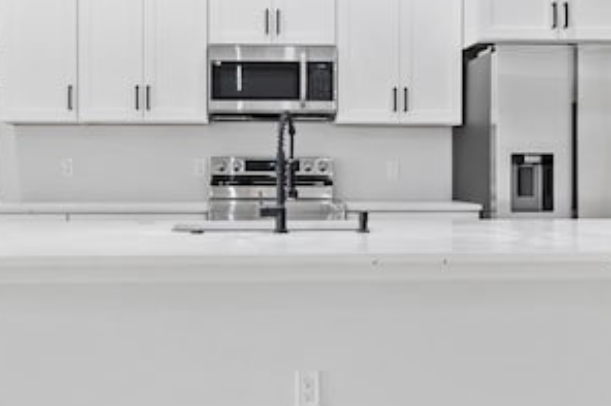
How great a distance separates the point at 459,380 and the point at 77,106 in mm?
2998

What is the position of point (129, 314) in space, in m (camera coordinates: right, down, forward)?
(-0.50, 0.32, 2.36)

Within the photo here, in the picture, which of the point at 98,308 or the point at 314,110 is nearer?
the point at 98,308

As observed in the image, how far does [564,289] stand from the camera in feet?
8.12

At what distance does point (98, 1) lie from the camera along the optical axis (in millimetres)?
4614

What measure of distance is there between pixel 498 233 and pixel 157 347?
3.72 feet

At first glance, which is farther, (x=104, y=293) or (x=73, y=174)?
(x=73, y=174)

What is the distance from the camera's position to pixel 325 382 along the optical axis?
7.95 feet

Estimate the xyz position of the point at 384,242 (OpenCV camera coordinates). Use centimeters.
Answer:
(23, 11, 241)

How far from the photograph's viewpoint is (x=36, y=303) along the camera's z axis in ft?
7.66

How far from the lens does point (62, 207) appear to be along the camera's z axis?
4557 mm

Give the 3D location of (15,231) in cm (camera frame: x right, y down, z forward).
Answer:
(-95, 9, 269)

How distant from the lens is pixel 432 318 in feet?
8.02

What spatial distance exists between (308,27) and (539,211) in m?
1.68

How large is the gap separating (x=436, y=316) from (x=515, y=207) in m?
2.41

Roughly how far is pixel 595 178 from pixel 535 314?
256 centimetres

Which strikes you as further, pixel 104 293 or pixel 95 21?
pixel 95 21

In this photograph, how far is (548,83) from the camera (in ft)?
15.5

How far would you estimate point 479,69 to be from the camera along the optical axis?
481 cm

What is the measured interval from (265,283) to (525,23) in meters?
2.92

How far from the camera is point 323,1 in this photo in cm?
476
